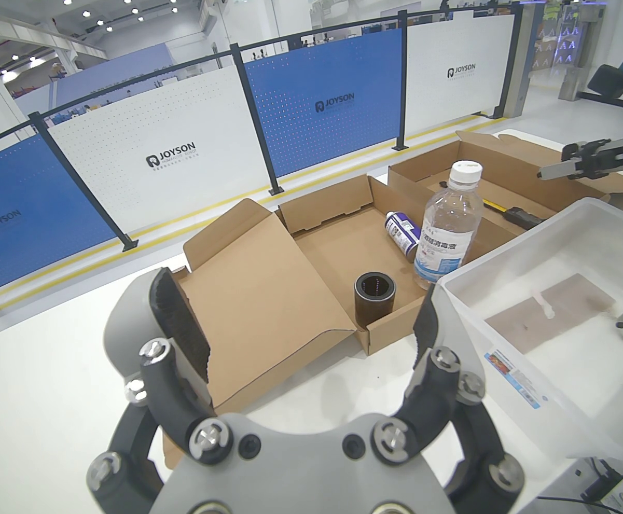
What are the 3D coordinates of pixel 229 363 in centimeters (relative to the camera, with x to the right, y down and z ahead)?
(-10.8, 14.0, 31.3)

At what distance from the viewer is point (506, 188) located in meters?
0.543

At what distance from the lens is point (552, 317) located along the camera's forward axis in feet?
1.039

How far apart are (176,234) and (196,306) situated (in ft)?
6.942

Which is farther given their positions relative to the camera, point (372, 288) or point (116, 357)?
point (372, 288)

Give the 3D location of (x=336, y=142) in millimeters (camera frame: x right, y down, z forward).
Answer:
(250, -1144, 2553)

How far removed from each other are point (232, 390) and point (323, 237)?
12.84 inches

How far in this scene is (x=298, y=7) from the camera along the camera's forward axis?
7.835 ft

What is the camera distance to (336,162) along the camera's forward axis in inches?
107.88

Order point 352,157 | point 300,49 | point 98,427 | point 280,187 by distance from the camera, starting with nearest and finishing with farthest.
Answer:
point 98,427 < point 300,49 < point 280,187 < point 352,157

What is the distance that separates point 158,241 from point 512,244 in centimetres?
250.4

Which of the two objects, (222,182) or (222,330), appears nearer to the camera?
(222,330)

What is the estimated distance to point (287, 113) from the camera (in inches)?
87.16

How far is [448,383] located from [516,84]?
4.089 m

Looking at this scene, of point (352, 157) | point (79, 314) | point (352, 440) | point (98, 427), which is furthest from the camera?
point (352, 157)

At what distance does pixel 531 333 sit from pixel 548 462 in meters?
0.149

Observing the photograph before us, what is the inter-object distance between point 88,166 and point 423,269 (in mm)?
2513

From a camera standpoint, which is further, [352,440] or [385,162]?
[385,162]

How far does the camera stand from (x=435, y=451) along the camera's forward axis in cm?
23.4

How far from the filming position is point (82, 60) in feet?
8.277

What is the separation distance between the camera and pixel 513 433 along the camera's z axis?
0.771 ft

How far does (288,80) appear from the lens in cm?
207.4

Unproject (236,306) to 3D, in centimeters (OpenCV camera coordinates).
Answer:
(-11.4, 7.6, 37.3)
